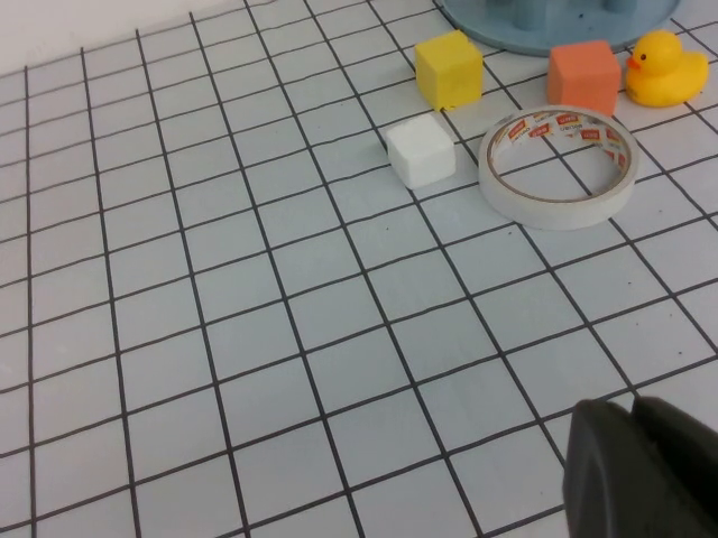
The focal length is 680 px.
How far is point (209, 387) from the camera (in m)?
0.355
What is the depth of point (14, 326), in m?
0.396
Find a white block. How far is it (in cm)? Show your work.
Location: (422, 156)
Edges: (409, 119), (432, 181)
Size in the image = √((432 − 409)² + (181 − 119)²) = 66 px
Physical size ≈ 4.2 cm
Distance from the camera = focal length × physical size / size in the image = 680 × 4.2 / 66 = 43.3 cm
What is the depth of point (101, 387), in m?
0.363
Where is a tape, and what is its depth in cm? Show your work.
Location: (544, 213)
Edges: (479, 162), (635, 173)
Size in the image = √((635 − 479)² + (173 − 162)²) = 156 px
Physical size ≈ 8.8 cm
Distance from the camera = focal length × physical size / size in the image = 680 × 8.8 / 156 = 38.4 cm
